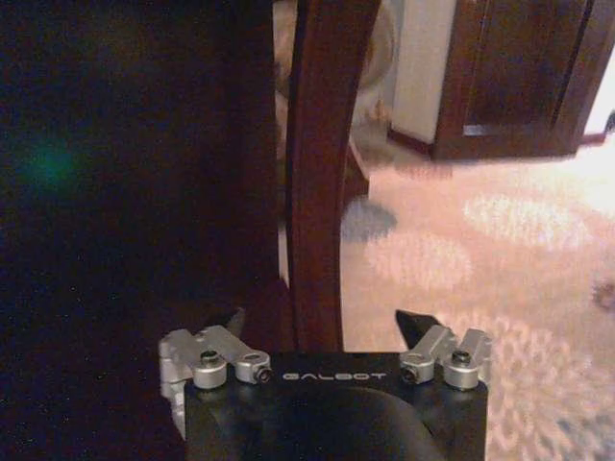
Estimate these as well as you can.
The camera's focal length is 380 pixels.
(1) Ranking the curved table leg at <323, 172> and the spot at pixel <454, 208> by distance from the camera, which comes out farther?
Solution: The spot at pixel <454, 208> is deeper.
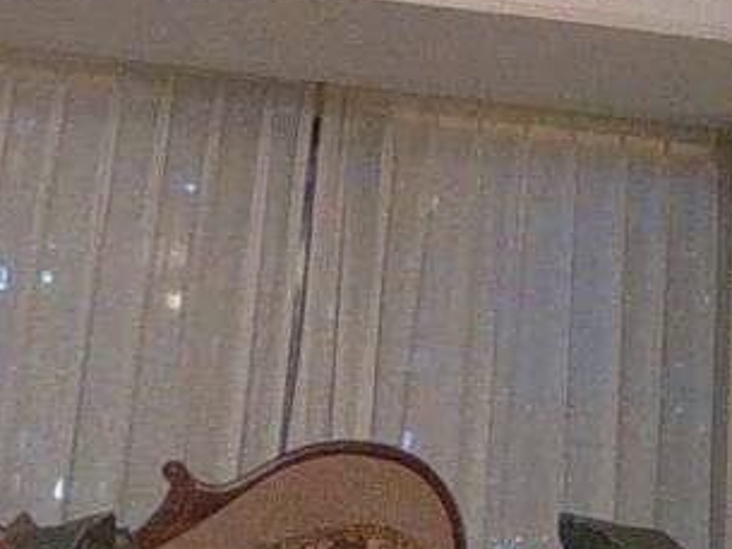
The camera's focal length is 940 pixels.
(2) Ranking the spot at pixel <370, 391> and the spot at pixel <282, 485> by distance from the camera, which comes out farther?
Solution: The spot at pixel <370, 391> is deeper.
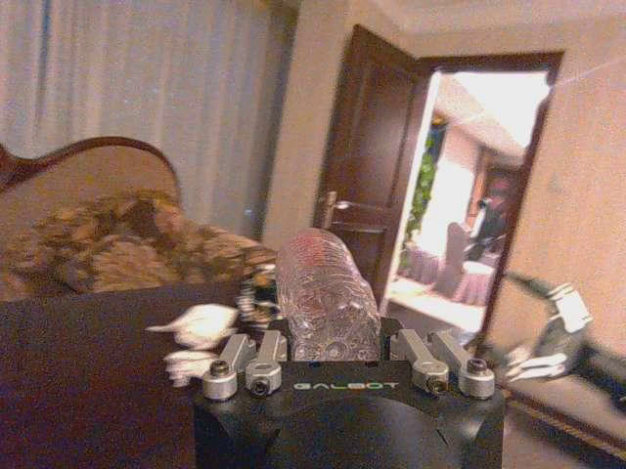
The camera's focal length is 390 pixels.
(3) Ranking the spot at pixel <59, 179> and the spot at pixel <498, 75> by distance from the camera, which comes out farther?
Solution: The spot at pixel <498, 75> is deeper.
